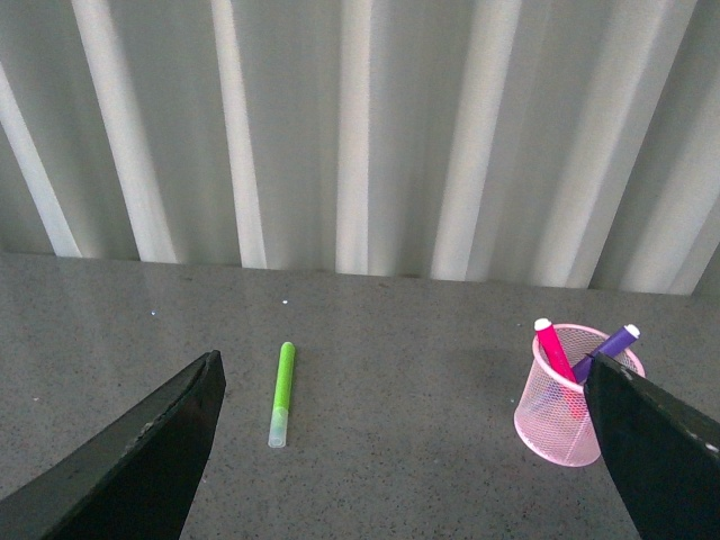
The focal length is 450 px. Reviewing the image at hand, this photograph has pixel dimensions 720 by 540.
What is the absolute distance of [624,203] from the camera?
0.630 meters

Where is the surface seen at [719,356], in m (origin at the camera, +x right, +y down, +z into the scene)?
(0.447, 0.099, 0.553)

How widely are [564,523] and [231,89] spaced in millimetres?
554

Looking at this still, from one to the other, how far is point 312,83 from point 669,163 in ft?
1.597

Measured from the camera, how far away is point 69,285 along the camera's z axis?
0.624 meters

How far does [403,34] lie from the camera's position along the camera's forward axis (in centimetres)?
51.0

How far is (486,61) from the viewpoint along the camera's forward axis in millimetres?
511

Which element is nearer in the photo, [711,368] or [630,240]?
[711,368]

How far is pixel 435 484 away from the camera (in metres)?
0.383

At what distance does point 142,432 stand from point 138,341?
510 mm

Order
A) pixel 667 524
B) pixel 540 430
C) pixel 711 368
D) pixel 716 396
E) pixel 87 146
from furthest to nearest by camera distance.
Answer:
1. pixel 87 146
2. pixel 711 368
3. pixel 716 396
4. pixel 540 430
5. pixel 667 524

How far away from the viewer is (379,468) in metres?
0.393

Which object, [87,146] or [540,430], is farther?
[87,146]

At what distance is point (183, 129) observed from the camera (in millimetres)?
609

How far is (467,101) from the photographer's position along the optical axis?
54.5cm

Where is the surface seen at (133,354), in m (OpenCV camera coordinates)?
(-0.257, 0.089, 0.506)

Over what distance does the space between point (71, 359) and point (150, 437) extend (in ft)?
1.699

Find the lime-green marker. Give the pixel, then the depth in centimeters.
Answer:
[279,394], 45.0 centimeters
